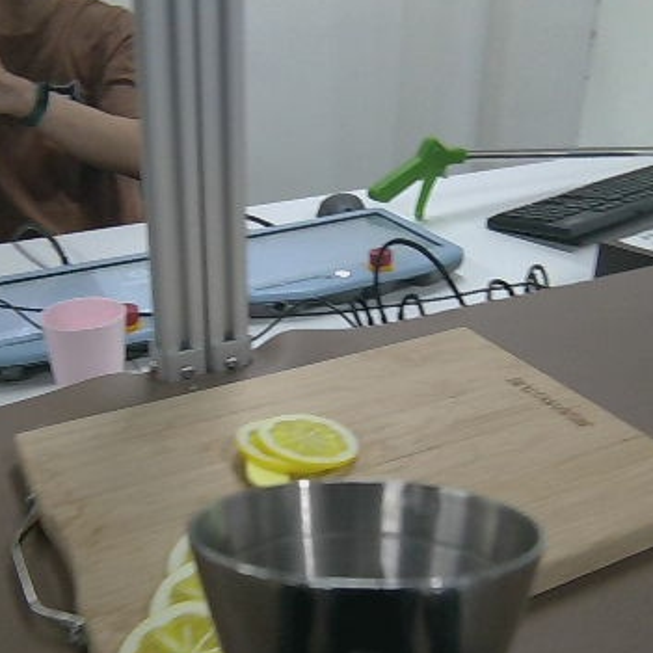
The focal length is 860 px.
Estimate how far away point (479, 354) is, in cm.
60.2
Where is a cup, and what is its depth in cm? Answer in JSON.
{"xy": [84, 328], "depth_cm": 79.2}
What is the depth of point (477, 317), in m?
0.700
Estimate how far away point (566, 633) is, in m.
0.387
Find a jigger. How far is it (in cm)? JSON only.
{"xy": [365, 598], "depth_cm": 12.1}
